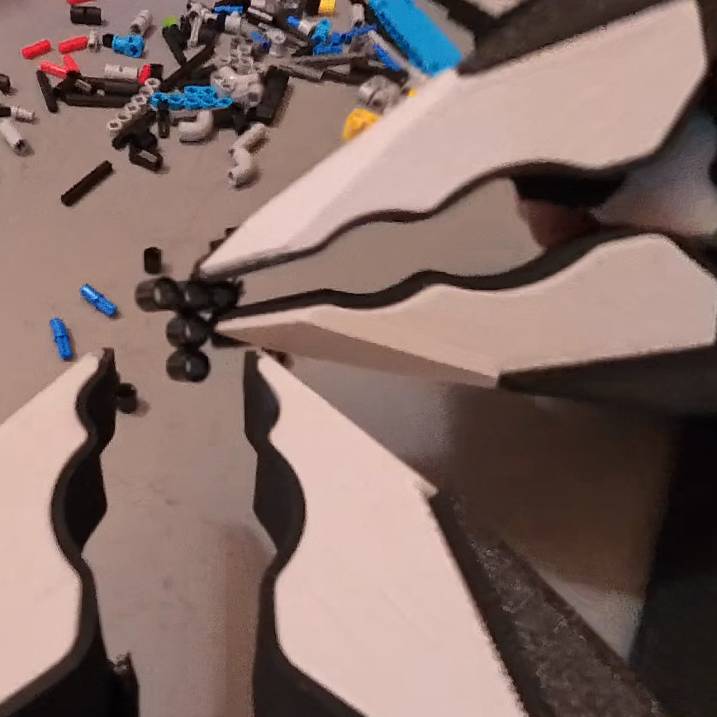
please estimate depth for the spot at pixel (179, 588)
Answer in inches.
7.2 in.
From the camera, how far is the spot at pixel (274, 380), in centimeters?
12.2 cm.
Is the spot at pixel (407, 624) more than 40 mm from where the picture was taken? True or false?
True.
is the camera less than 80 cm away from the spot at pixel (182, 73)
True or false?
True.
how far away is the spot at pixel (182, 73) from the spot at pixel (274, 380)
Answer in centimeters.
27.1 cm.
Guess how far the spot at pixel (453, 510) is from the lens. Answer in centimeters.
9.6 cm.
